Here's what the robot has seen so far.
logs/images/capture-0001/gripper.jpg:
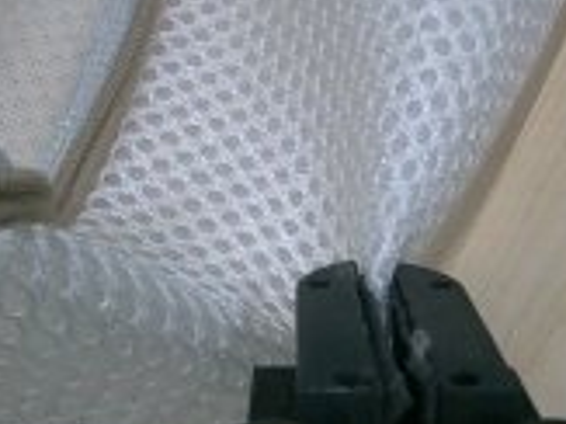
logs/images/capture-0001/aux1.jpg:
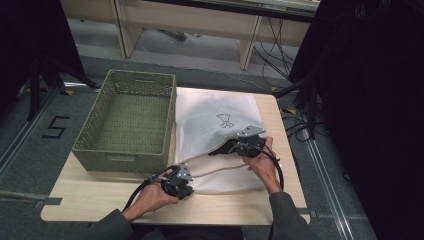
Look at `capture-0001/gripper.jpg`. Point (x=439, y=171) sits 3.8 in from the camera.
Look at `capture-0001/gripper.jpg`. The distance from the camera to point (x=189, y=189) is 4.0 in.
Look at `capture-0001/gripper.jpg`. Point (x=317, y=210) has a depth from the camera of 4.0 in.
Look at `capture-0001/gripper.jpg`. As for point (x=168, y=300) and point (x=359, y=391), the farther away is point (x=168, y=300).
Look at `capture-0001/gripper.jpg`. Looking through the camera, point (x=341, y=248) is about 3.9 in away.
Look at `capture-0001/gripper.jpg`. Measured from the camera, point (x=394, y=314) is 3.5 in away.
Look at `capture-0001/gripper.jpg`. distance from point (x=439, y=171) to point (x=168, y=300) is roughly 1.5 in
